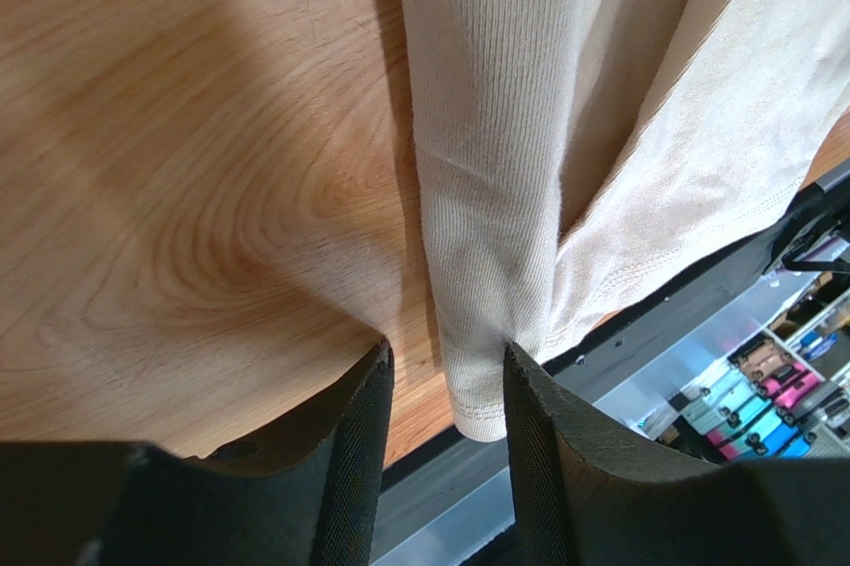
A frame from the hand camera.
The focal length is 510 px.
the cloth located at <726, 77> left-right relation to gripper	right
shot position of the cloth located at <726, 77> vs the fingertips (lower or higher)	higher
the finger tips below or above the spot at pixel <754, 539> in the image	above
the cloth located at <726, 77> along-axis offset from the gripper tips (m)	0.05
